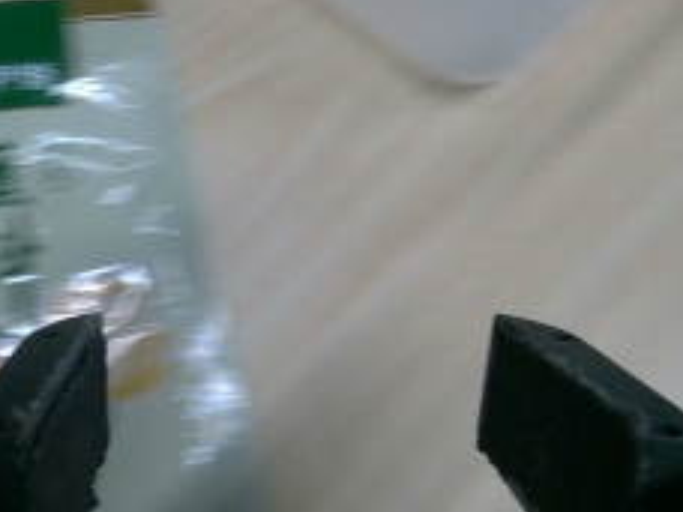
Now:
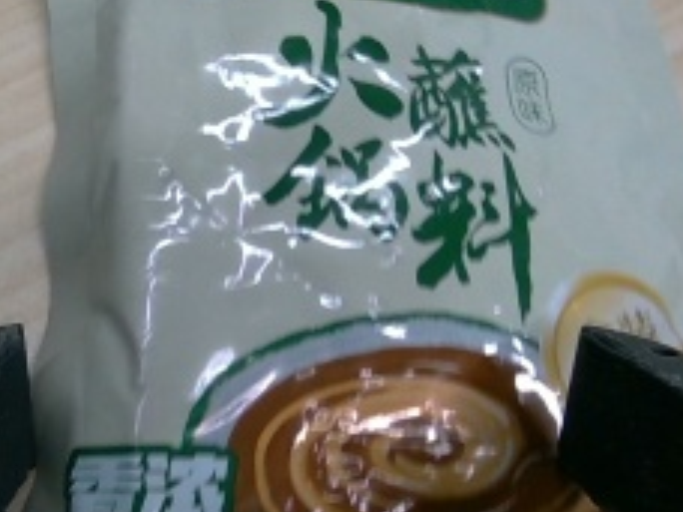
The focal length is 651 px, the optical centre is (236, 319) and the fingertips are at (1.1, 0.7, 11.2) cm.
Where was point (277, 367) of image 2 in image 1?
out of view
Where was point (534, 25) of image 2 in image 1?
[69, 109]
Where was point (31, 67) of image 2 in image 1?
out of view
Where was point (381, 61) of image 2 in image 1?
out of view
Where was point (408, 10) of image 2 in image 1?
out of view
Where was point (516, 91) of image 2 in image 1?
[44, 162]
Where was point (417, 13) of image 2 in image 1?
out of view
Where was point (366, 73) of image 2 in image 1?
out of view
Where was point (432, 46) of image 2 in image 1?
out of view
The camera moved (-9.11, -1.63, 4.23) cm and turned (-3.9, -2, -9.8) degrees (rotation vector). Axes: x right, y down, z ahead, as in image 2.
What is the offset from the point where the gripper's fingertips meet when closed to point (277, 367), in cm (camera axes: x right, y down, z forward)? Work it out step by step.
Match in image 1: out of view, so can't triangulate
Estimated depth ≈ 9.9 cm
Right of the camera = (x - centre x) · depth / focal length = (277 - 236) · 9.9 / 651 = 0.6 cm
Down from the camera = (y - centre y) · depth / focal length = (367 - 319) · 9.9 / 651 = 0.7 cm
From the fingertips = (right, down, depth) - fingertips = (0.6, 0.7, 9.9) - (1.1, 0.7, 11.2) = (-0.5, 0.0, -1.3) cm
Is that point where the fingertips would close? yes
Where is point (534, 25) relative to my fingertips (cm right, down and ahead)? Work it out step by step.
Match in image 1: (69, 109)
Lens distortion: small
Without the rotation = (69, 109) rotated by (3.9, 2, 9.8) degrees = (131, 37)
Disparity in x = 131 - 534 = -403 px
Pixels from centre = 131 - 236 = -105 px
Depth = (focal length · move right - pixels from centre · move ahead) / disparity = (651 · (-9.11) - (-105) · 4.23) / (-403) = (-5930.61 - (-444.15)) / (-403) = -5486.46 / (-403) = 13.6 cm
Right of the camera = (x - centre x) · depth / focal length = (534 - 236) · 13.6 / 651 = 6.2 cm
Down from the camera = (y - centre y) · depth / focal length = (25 - 319) · 13.6 / 651 = -6.1 cm
From the fingertips = (right, down, depth) - fingertips = (6.2, -6.1, 13.6) - (1.1, 0.7, 11.2) = (5.1, -6.8, 2.4) cm
Is that point where the fingertips would close? no
